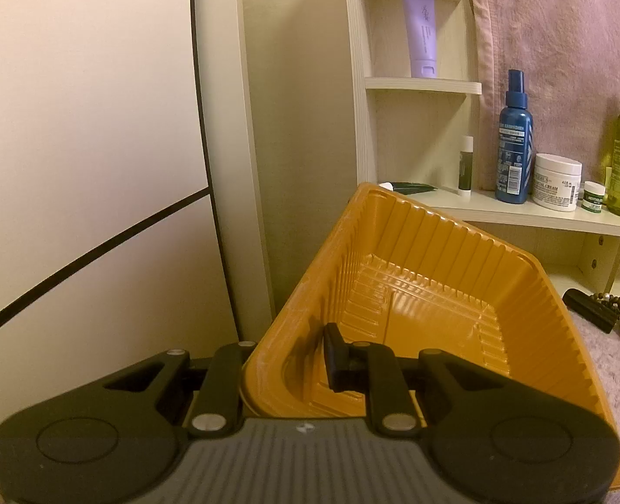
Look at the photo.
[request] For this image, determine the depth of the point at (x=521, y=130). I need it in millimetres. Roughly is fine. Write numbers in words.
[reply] Two hundred eighty-one millimetres.
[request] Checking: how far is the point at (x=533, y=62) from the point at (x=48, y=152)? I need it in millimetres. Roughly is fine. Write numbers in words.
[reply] Five hundred twenty-one millimetres.
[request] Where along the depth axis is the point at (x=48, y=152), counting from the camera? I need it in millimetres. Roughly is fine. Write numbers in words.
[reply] Two hundred six millimetres.
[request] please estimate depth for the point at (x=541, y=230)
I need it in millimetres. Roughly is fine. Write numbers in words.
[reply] Three hundred seventy-four millimetres.
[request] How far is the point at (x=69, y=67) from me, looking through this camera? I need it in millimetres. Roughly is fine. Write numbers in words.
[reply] Two hundred millimetres.
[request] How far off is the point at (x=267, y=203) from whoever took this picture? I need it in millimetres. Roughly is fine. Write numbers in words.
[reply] Four hundred ninety-four millimetres.
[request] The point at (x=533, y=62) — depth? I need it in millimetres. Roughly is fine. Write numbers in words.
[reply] Two hundred seventy-five millimetres.
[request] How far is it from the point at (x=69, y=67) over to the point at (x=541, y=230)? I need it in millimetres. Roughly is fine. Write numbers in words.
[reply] Five hundred eighty-nine millimetres.
